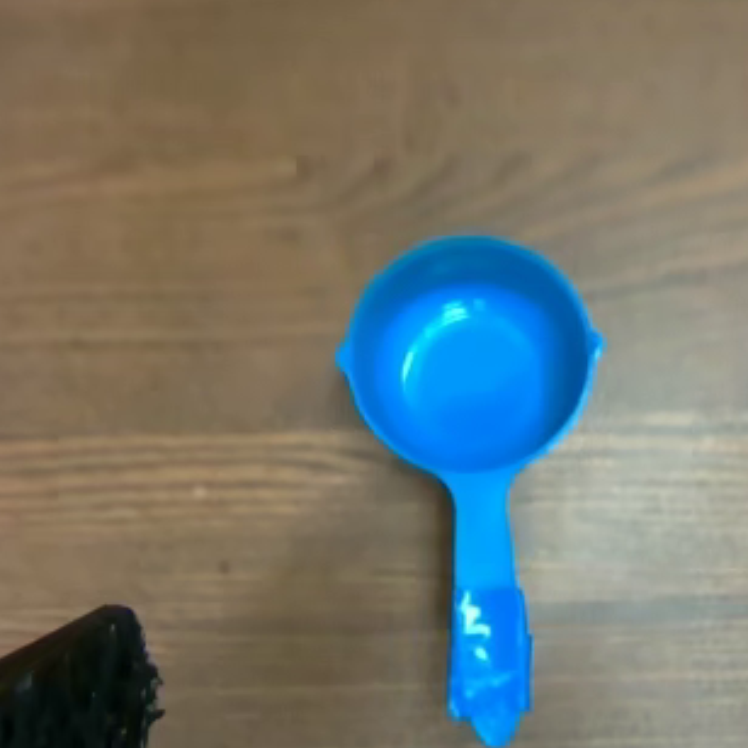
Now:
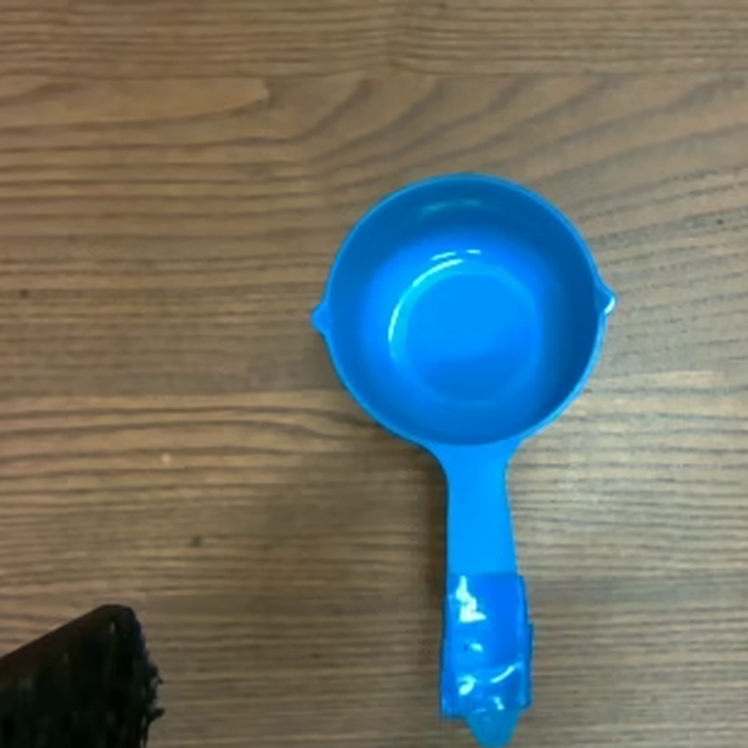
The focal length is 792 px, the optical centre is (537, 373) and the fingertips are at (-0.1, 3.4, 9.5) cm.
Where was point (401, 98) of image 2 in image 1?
[415, 173]
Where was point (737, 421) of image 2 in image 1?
[718, 457]
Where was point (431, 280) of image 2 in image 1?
[440, 327]
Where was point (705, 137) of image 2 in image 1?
[685, 204]
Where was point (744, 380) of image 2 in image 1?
[724, 419]
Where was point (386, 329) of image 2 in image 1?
[400, 371]
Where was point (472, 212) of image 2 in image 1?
[476, 268]
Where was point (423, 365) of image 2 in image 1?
[433, 402]
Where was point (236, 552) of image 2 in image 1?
[261, 577]
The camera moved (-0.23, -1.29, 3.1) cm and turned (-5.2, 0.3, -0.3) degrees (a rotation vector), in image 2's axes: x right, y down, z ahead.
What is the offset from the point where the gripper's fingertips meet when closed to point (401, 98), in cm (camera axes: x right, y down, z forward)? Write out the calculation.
In image 1: (415, 173)
Lens distortion: small
With the camera's turn undone = (415, 173) rotated by (5.2, -0.3, 0.3) degrees = (409, 94)
Disparity in x = 409 − 401 = 8 px, too small to triangulate
Estimated depth ≈ 30.4 cm
Right of the camera = (x − centre x) × depth ÷ focal length = (401 − 537) × 30.4 ÷ 792 = -5.2 cm
Down from the camera = (y − centre y) × depth ÷ focal length = (98 − 373) × 30.4 ÷ 792 = -10.6 cm
From the fingertips = (right, down, depth) − fingertips = (-5.2, -10.6, 30.4) − (-0.1, 3.4, 9.5) = (-5.1, -14.0, 20.9) cm
Is that point where the fingertips would close? no
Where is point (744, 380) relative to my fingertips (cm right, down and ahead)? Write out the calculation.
In image 1: (724, 419)
Lens distortion: small
With the camera's turn undone = (724, 419) rotated by (5.2, -0.3, 0.3) degrees = (719, 348)
Disparity in y = 348 − 380 = -32 px
Pixels from centre = 348 − 373 = -25 px
Depth = (focal length × move down − pixels from centre × move ahead) ÷ disparity = (792 × (-1.29) − (-25) × 3.1) ÷ (-32) = (-1021.68 − (-77.5)) ÷ (-32) = -944.18 ÷ (-32) = 29.5 cm
Right of the camera = (x − centre x) × depth ÷ focal length = (744 − 537) × 29.5 ÷ 792 = 7.7 cm
Down from the camera = (y − centre y) × depth ÷ focal length = (380 − 373) × 29.5 ÷ 792 = 0.3 cm
From the fingertips = (right, down, depth) − fingertips = (7.7, 0.3, 29.5) − (-0.1, 3.4, 9.5) = (7.8, -3.1, 20.0) cm
Is that point where the fingertips would close? no
